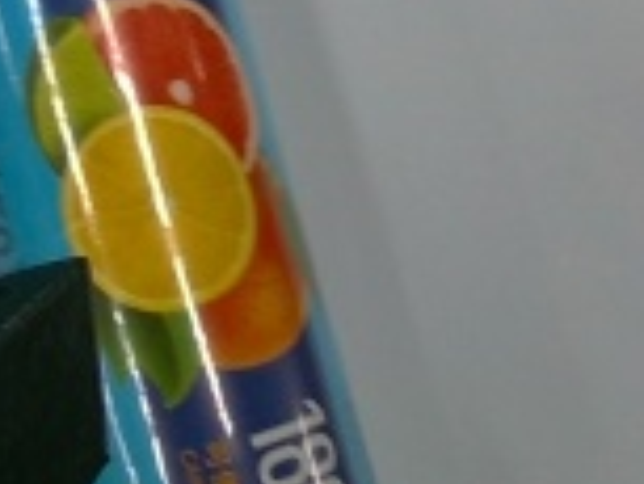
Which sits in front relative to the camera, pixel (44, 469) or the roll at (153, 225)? It's pixel (44, 469).
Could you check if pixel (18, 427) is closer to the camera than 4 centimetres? no
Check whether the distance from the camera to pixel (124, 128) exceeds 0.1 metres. yes
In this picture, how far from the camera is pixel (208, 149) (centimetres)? I'd say 15 centimetres.
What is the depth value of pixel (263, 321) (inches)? It's about 6 inches away.
